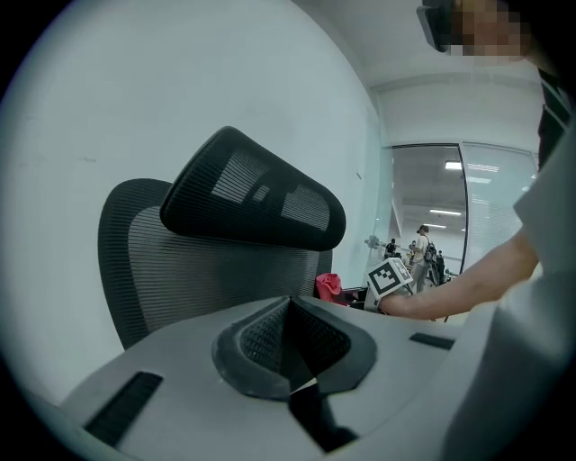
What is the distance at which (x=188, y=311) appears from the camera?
0.16 meters

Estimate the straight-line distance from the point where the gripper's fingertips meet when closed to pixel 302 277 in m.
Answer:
0.24

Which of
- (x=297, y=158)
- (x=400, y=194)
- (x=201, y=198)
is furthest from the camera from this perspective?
(x=400, y=194)

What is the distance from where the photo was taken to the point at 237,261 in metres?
0.22

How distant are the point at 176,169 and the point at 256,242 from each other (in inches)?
8.71

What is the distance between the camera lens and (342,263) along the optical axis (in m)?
0.75

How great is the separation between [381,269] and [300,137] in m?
0.47

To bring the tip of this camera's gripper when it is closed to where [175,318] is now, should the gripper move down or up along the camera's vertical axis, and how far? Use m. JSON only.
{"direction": "down", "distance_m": 0.077}

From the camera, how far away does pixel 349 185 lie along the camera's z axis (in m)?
0.71

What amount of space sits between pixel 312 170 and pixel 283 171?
0.28 meters

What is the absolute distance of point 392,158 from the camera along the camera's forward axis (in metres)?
1.41

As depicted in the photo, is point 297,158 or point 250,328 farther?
point 297,158

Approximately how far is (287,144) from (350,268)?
2.705 feet

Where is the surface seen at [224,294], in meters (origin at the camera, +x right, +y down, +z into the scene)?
(-0.108, 0.110, 0.204)

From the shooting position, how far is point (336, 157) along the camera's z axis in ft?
1.93

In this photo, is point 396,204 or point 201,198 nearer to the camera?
point 201,198

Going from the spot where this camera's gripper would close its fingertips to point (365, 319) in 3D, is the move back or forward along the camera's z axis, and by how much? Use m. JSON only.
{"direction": "back", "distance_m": 0.045}

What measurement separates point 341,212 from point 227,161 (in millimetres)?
268

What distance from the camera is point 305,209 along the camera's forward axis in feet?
0.93

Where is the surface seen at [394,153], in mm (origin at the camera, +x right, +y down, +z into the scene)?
(1537, -1112, 1517)

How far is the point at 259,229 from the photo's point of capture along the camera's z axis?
0.22 meters

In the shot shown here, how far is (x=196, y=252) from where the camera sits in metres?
0.18

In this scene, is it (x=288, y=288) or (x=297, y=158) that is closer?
(x=288, y=288)

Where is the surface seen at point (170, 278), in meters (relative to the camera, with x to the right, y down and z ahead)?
(-0.167, 0.069, 0.150)

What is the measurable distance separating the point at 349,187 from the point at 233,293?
29.44 inches

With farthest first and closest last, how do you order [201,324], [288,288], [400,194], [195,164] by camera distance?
[400,194] → [288,288] → [195,164] → [201,324]

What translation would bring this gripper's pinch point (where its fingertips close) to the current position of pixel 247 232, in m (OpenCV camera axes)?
(-0.074, -0.049, 0.100)
